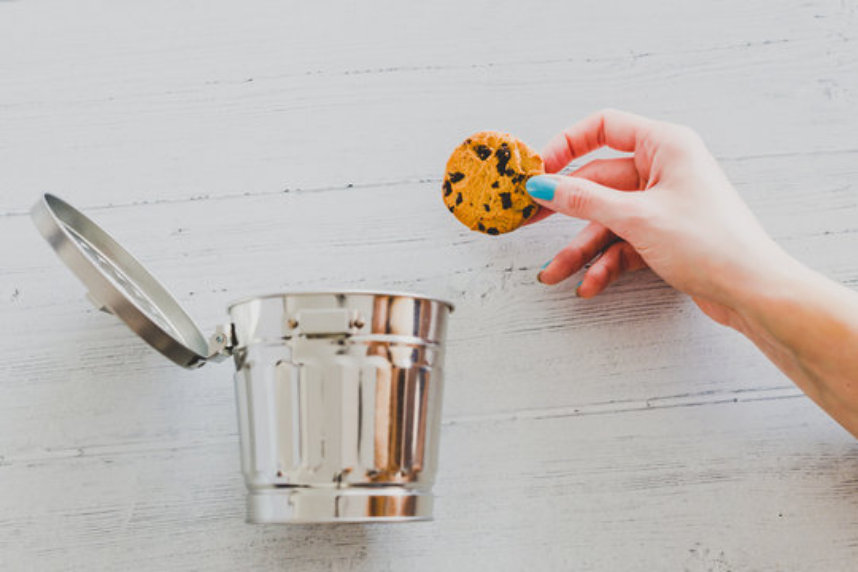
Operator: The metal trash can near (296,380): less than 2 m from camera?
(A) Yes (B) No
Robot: A
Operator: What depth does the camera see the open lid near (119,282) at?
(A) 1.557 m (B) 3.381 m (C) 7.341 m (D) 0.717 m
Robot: D
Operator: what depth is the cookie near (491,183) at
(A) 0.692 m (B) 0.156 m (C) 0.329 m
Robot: A
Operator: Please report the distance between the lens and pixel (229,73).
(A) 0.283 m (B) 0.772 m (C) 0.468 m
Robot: B
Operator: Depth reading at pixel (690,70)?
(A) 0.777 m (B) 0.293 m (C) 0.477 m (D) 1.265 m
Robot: A
